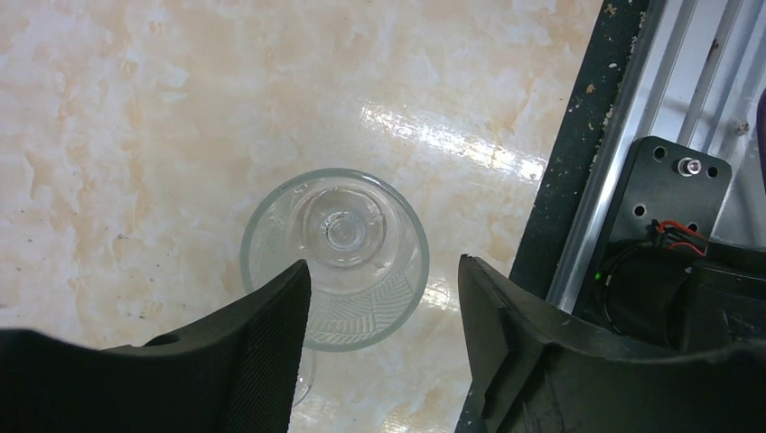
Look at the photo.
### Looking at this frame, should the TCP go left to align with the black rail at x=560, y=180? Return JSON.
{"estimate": false}

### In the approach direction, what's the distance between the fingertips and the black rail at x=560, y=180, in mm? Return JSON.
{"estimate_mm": 115}

